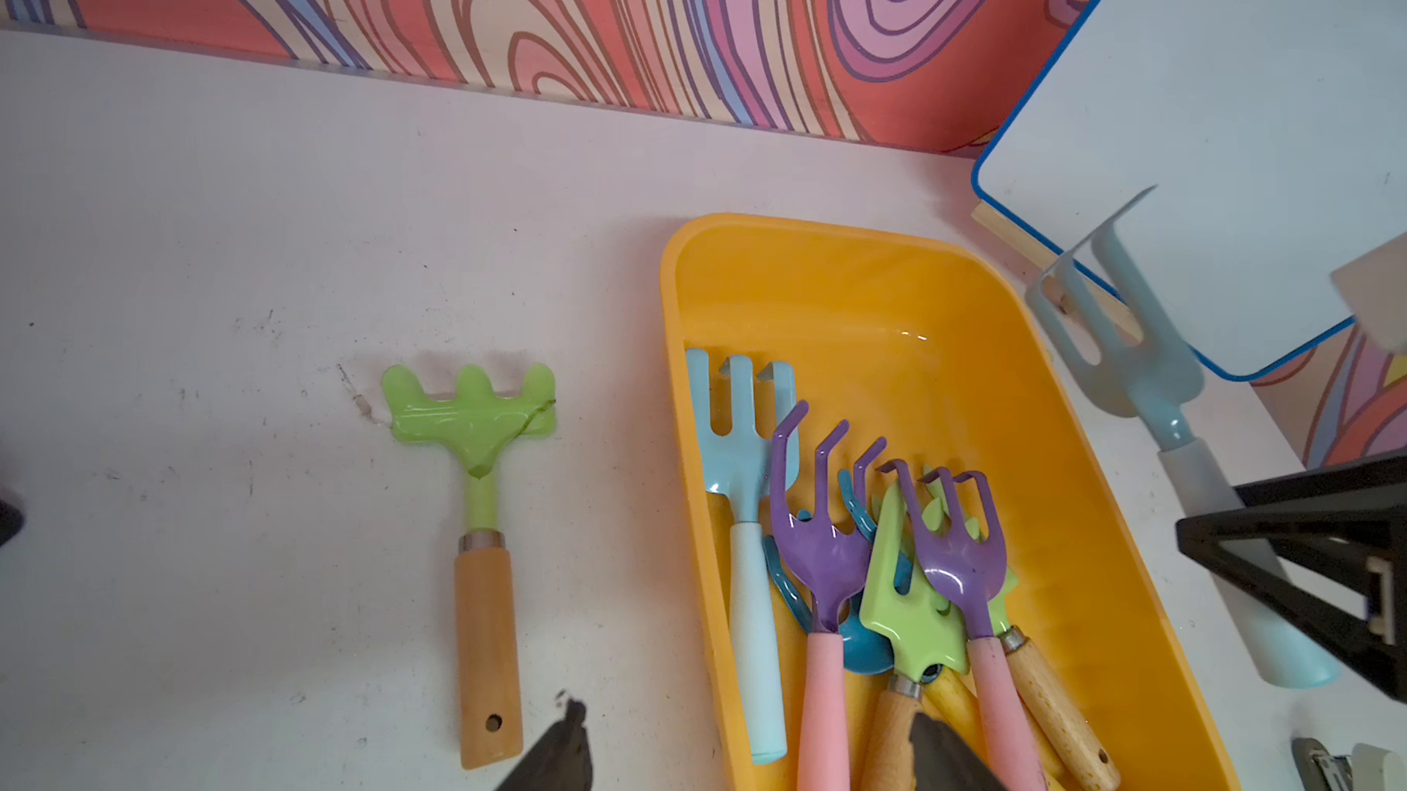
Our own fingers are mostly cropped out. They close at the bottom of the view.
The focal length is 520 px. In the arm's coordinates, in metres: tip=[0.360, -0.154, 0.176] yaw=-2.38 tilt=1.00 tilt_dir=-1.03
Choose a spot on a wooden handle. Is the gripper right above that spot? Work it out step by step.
Wooden handle: at (482, 569)
Where the gripper would land: (625, 755)
Gap right in the image ≈ -0.071 m
Gap up in the image ≈ 0.066 m
Image right, in the arm's axes = (cos(yaw), sin(yaw)) = (cos(-2.38), sin(-2.38)) = (-0.724, -0.690)
Image up, in the arm's axes = (-sin(yaw), cos(yaw)) = (0.690, -0.724)
Move = gap right × image right + gap up × image up = -0.071 × (-0.724, -0.690) + 0.066 × (0.690, -0.724) = (0.097, 0.001) m
Goal = tip + move = (0.360, -0.154) + (0.097, 0.001) = (0.457, -0.153) m
Distance to move = √(0.097² + 0.001²) = 0.097 m
Lined up (within 0.02 m)? 0.097 ≥ 0.02, so no
